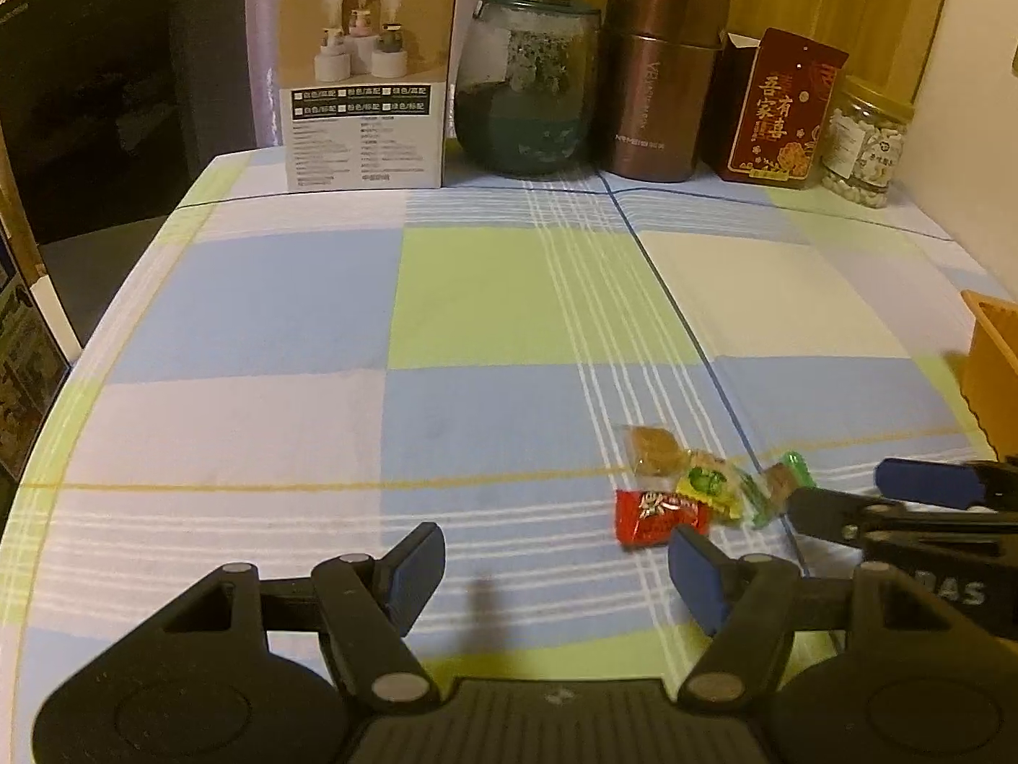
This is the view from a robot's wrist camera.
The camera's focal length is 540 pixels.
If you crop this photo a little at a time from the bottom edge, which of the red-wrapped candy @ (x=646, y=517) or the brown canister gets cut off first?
the red-wrapped candy
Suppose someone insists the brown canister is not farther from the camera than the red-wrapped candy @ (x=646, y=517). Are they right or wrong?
wrong
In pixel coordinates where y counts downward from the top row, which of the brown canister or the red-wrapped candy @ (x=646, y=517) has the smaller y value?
the brown canister
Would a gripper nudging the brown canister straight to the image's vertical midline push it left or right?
left
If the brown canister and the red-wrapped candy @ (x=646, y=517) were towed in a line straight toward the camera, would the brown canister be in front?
no
